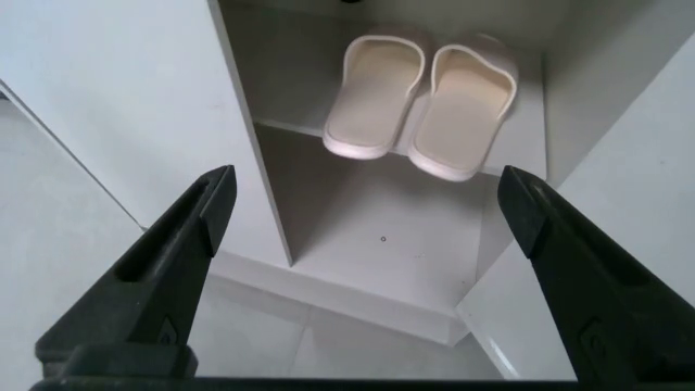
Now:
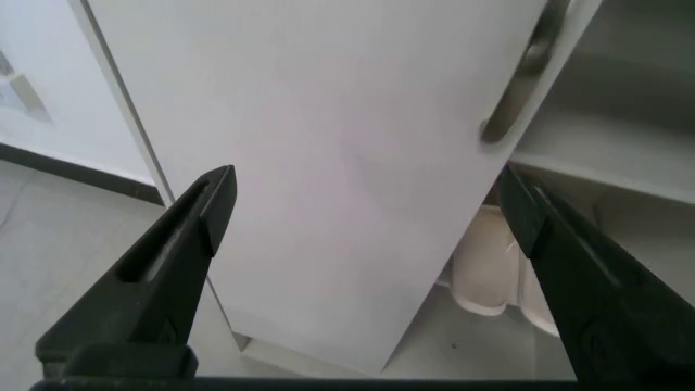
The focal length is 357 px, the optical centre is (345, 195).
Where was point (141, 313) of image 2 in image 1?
on the gripper
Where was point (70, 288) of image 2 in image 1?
[19, 205]
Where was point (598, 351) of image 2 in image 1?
on the gripper
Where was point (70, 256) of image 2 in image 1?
[22, 177]
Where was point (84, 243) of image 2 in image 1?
[36, 165]
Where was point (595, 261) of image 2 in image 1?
on the gripper
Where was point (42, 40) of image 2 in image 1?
out of view
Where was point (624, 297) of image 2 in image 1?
on the gripper
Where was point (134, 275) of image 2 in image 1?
on the gripper
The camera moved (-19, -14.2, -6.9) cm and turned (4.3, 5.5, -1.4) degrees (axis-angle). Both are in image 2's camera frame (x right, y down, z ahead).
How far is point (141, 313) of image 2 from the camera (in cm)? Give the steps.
In image 1: it moves with the camera, so can't triangulate
Depth by eye ~ 6.7 cm
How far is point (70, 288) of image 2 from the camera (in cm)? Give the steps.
In image 1: (19, 205)
Lens distortion: small
With the camera's turn undone = (19, 205) rotated by (-4.3, -5.5, 1.4) degrees = (-52, 225)
Shift in x = -52 - 70 = -122 px
Pixels from centre = -52 - 345 = -397 px
Depth = (focal length * move right - pixels from centre * move ahead) / shift = (357 * (-19) - (-397) * (-6.9)) / (-122) = (-6783 - 2739.3) / (-122) = -9522.3 / (-122) = 78.1 cm
